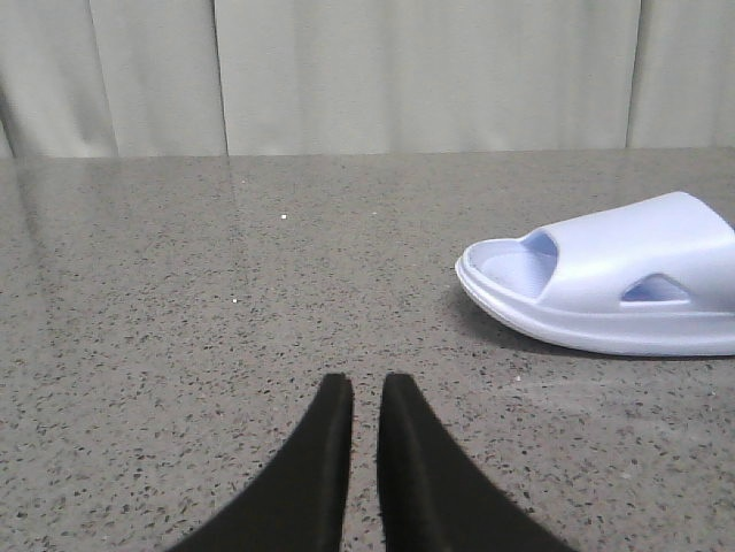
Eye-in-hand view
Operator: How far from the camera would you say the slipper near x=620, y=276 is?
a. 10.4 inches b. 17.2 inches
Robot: a. 10.4 inches
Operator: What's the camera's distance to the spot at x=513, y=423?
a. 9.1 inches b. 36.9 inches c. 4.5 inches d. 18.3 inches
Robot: a. 9.1 inches
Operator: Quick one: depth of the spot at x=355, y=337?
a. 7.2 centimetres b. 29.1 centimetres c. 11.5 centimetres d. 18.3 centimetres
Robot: b. 29.1 centimetres
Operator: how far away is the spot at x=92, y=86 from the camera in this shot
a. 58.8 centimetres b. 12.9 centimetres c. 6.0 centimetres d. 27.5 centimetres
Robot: a. 58.8 centimetres
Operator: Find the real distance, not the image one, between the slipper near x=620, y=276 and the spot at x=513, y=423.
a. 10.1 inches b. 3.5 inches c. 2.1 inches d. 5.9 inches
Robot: b. 3.5 inches
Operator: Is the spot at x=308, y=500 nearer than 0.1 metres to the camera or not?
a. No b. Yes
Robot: b. Yes
